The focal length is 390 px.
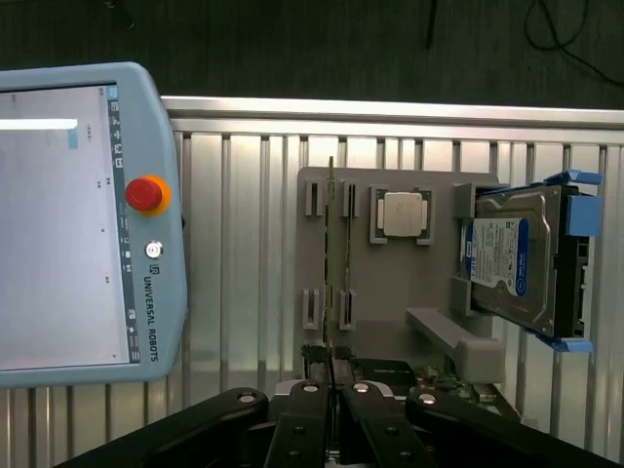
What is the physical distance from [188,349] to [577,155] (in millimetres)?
459

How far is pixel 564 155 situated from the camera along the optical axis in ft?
1.345

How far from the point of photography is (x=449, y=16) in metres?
1.246

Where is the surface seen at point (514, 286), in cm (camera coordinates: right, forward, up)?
(15.6, 29.4, -3.7)

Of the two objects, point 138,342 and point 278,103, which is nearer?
point 138,342

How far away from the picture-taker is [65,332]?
1.185 ft

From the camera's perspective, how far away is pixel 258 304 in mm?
397

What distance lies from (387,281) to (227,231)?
0.172 m

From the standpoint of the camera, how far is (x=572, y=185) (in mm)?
250

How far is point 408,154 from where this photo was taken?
15.72 inches

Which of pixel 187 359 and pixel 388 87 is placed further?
pixel 388 87

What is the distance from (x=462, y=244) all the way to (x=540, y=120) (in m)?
0.159

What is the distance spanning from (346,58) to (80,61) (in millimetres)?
840

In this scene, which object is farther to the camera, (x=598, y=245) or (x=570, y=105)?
(x=570, y=105)

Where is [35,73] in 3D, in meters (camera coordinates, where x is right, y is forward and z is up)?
(-0.253, 0.348, 0.151)

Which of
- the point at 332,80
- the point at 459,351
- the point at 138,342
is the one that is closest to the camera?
the point at 459,351

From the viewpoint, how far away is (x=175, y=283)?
35.1 cm

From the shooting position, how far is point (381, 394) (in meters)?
0.106

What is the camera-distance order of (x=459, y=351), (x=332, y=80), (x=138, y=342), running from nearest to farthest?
(x=459, y=351)
(x=138, y=342)
(x=332, y=80)

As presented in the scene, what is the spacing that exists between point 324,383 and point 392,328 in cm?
29.8

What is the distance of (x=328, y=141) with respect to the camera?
395 mm

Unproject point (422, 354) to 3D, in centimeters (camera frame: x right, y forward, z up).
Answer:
(11.7, 40.0, -12.1)

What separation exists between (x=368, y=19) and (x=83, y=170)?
45.64 inches
